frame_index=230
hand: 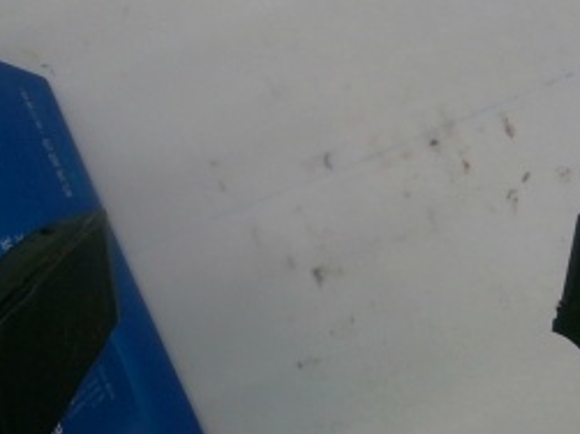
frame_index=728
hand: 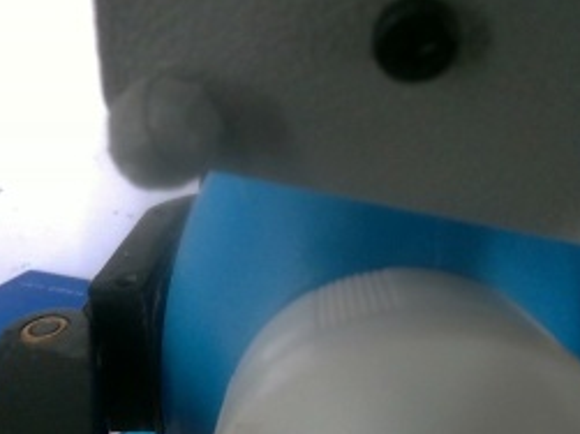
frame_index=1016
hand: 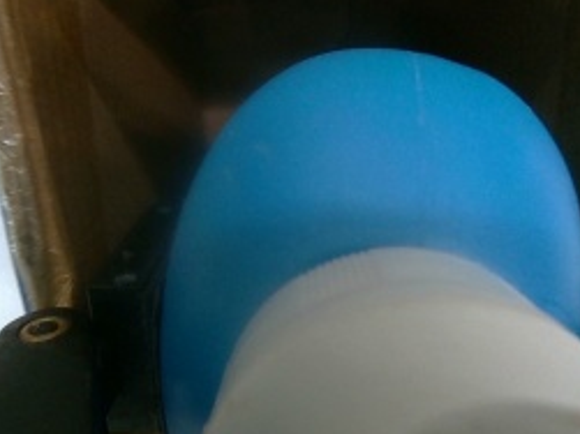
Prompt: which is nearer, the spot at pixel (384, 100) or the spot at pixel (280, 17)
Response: The spot at pixel (384, 100)

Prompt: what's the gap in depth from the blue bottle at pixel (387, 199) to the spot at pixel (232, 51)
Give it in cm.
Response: Roughly 15.5 cm

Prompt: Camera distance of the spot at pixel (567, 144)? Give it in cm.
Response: Roughly 9.2 cm

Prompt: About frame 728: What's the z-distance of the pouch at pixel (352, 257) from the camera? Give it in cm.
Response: Roughly 7.3 cm

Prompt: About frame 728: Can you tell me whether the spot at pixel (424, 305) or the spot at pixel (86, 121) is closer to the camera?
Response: The spot at pixel (424, 305)

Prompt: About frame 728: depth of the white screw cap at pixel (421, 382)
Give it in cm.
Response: Roughly 5.3 cm

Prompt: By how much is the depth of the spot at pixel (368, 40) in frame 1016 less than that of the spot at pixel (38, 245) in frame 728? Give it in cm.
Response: 14.3 cm

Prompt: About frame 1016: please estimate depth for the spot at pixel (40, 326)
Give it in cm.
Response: Roughly 7.6 cm

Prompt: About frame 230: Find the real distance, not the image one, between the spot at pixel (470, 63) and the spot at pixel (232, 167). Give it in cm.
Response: Roughly 11.3 cm

